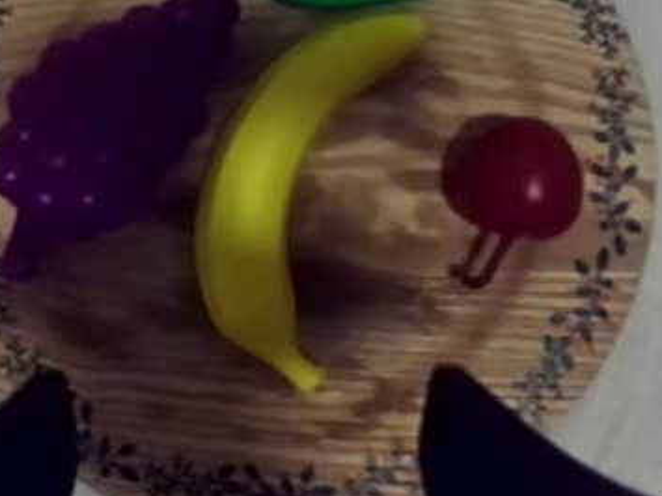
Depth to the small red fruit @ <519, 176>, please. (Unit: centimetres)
approx. 24.6 cm

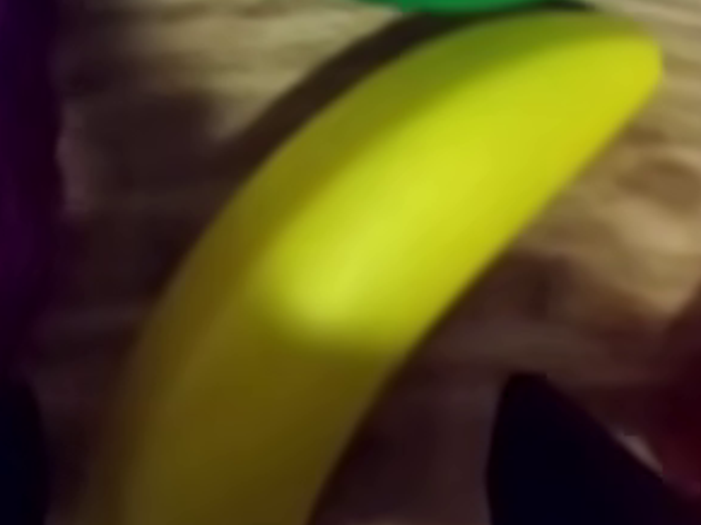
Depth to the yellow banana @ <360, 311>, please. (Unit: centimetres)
approx. 11.4 cm

